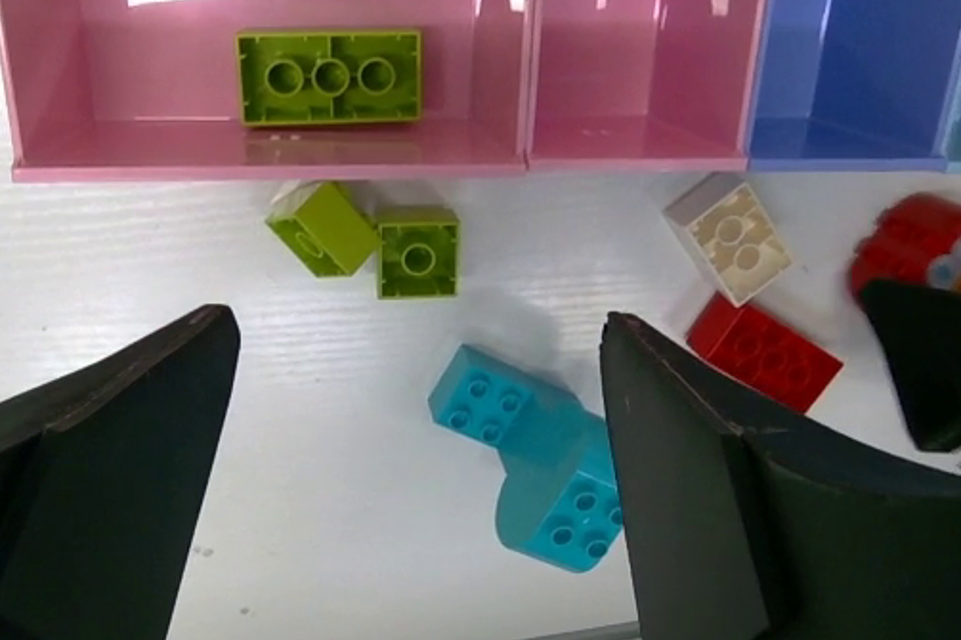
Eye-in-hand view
Operator: If you stood in front of the camera, facing it, which way, left or right, would you turn your head to look straight at the red brick near [765, 350]?
Robot: left
Operator: If this photo were mirrored side-to-side, on which side of centre would the red brick near [765, 350] be: left or right?
Robot: left
Operator: What sign is the tray near [268, 153]'s horizontal offset from centre if rightward counts as positive, negative or positive?
Robot: negative
Operator: To approach the tray near [268, 153], should a gripper at the image's centre head right or left in the picture?
Robot: left
